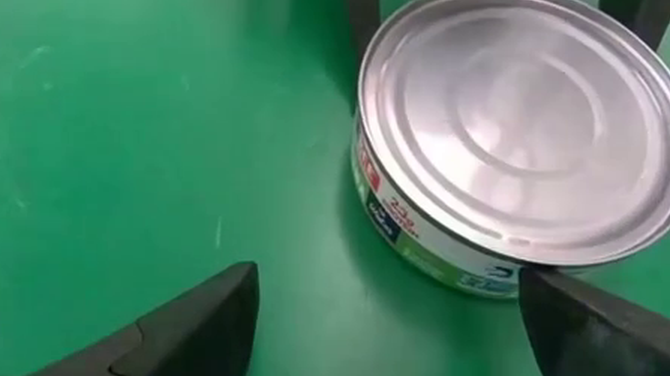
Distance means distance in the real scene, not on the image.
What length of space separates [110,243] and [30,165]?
35 mm

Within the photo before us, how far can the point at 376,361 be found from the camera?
0.117 meters

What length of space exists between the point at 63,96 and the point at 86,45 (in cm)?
2.1

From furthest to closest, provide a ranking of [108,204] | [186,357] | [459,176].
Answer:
[108,204] → [459,176] → [186,357]

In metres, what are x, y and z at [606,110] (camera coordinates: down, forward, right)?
(-0.019, 0.113, 0.065)

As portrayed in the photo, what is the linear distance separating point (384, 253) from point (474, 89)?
49 millimetres

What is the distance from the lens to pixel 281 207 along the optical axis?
13.6 centimetres

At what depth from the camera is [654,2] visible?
0.134m

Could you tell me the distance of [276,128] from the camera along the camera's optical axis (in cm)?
14.9

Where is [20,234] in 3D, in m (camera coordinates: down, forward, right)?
(0.012, 0.127, -0.081)

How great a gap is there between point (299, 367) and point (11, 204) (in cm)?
8.8

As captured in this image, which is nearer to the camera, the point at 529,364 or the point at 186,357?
the point at 186,357

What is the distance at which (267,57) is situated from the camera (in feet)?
0.532

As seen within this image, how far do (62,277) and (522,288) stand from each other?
0.363 ft

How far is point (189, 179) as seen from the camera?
13.8 cm

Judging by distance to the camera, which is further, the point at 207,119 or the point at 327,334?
the point at 207,119

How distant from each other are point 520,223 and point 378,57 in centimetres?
5.2

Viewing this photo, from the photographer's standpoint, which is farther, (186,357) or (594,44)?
(594,44)

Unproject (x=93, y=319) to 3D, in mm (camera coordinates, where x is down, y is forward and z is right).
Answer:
(32, 118, -58)

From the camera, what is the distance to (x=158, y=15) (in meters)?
0.168

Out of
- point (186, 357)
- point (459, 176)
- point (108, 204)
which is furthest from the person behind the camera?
point (108, 204)

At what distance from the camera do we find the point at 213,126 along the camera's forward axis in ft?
0.485

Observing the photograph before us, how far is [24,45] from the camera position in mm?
158
